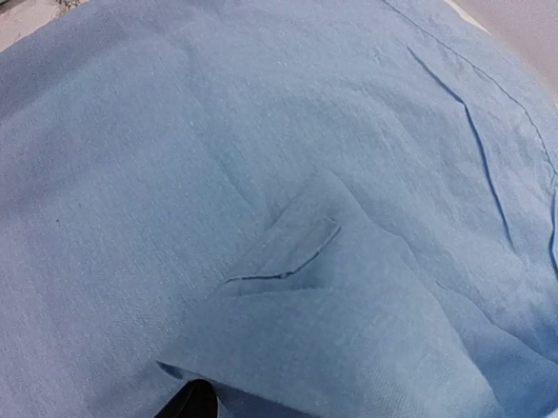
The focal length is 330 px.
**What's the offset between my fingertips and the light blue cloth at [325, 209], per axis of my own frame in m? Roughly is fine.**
0.01 m right, 0.03 m up and 0.08 m forward

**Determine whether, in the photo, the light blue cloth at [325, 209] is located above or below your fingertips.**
above

